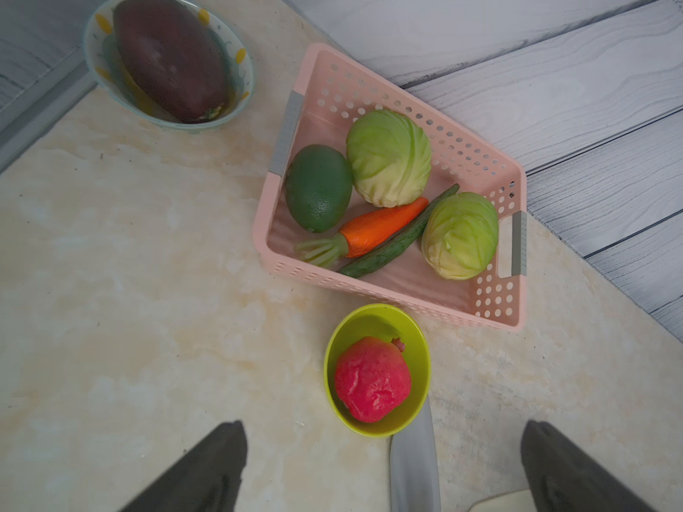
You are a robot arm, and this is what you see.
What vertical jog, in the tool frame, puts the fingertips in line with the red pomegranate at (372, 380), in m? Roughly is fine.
Down by 0.11 m.
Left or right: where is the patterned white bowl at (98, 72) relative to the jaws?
Left.
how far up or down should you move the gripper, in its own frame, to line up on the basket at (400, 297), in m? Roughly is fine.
Down by 0.07 m.
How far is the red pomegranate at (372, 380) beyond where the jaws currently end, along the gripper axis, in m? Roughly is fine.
0.12 m.
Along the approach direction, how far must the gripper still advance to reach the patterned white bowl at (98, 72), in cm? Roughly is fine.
19 cm.
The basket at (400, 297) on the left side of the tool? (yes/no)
No.
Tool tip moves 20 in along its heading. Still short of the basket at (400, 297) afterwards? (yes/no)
No.
